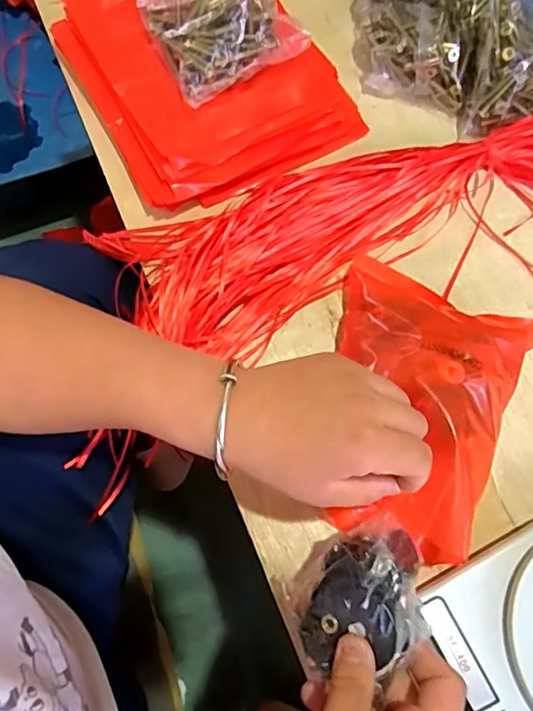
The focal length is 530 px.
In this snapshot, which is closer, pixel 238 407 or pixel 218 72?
pixel 238 407

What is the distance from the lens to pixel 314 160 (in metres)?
0.46

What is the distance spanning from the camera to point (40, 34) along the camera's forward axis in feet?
2.69

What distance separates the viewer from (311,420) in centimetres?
27.4

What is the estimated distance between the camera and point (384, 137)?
1.537ft

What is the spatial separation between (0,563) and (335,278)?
0.979ft

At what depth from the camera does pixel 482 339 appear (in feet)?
1.18

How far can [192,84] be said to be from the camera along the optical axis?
16.98 inches

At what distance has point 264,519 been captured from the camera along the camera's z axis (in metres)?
0.38

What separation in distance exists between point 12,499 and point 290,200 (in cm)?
31.0

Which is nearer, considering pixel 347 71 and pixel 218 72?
pixel 218 72

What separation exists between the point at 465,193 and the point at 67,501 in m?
0.41

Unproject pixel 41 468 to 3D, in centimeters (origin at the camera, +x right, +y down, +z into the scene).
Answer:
(-16.5, 8.2, 39.4)

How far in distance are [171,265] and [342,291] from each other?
0.14m

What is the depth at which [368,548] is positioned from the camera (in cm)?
31.8

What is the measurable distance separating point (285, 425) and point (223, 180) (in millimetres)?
243

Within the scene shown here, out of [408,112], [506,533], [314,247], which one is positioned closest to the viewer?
[506,533]

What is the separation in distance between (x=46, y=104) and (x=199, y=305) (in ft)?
1.88

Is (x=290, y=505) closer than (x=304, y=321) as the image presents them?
Yes

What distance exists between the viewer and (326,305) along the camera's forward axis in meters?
0.42

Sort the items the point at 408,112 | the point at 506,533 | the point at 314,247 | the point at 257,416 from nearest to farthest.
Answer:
the point at 257,416 → the point at 506,533 → the point at 314,247 → the point at 408,112

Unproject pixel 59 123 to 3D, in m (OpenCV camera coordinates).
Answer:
(-0.302, -0.339, 0.781)

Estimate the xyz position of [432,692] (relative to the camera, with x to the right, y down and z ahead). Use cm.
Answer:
(8.5, 17.3, 27.4)
